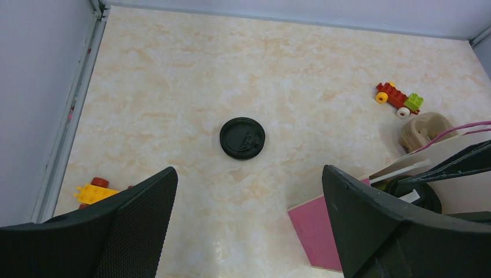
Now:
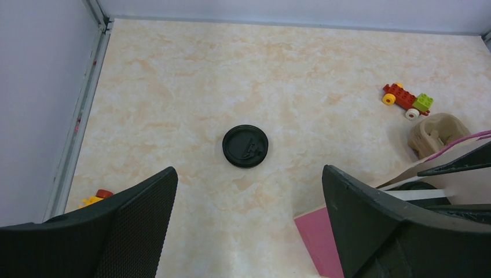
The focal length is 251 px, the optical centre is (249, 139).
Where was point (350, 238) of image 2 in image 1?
on the gripper
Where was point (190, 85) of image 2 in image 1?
[187, 76]
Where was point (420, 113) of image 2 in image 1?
[411, 112]
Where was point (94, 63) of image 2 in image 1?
[89, 50]
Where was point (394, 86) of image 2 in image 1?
[386, 85]
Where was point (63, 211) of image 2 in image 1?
[56, 201]
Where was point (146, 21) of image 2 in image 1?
[144, 10]
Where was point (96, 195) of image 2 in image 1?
[92, 183]
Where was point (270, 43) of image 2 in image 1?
[268, 38]
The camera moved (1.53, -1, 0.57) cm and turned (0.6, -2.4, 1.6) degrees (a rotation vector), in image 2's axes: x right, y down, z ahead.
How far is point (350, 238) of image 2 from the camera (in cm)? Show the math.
Same point in image 1: it moves with the camera, so can't triangulate
Depth by eye: about 10.8 cm
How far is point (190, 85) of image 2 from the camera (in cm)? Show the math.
Same point in image 1: (187, 76)
Lens distortion: small
Without the rotation = (187, 76) rotated by (-0.6, 2.4, -1.6) degrees = (197, 81)
Parallax in x = 197 - 190 = 7 px, too small to triangulate
Depth by eye: about 59.5 cm
